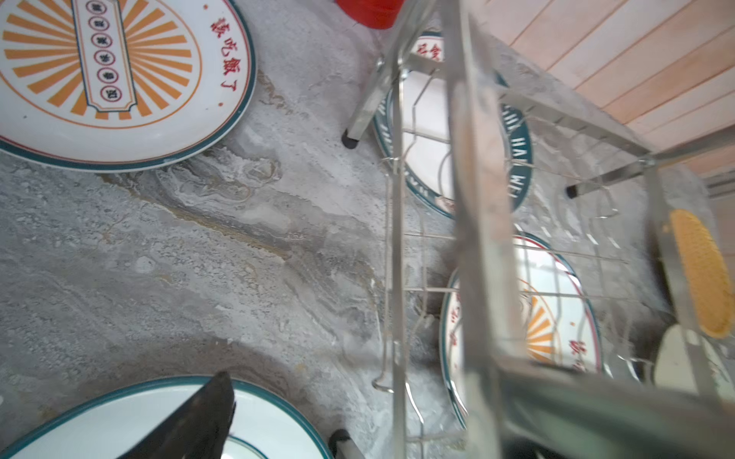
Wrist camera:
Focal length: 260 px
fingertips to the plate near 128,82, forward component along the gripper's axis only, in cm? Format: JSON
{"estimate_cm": 14.9}

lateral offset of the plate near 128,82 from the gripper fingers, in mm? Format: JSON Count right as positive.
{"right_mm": -161}

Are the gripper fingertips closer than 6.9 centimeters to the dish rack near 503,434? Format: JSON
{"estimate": true}

